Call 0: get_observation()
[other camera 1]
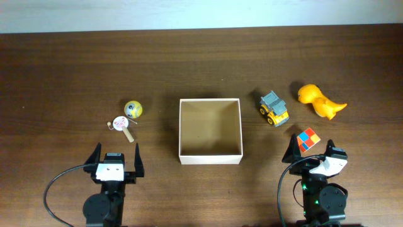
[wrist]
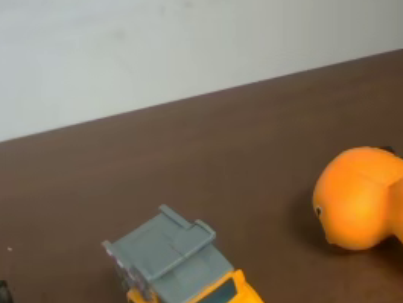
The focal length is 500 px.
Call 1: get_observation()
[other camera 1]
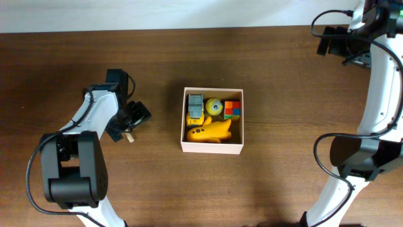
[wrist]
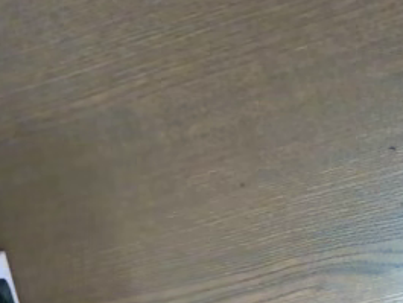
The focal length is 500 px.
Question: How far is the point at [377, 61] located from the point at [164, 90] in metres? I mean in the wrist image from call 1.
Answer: 0.151 m

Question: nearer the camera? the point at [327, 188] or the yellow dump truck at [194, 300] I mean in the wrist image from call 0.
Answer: the yellow dump truck at [194, 300]

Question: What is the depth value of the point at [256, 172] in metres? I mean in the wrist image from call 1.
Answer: 0.352 m

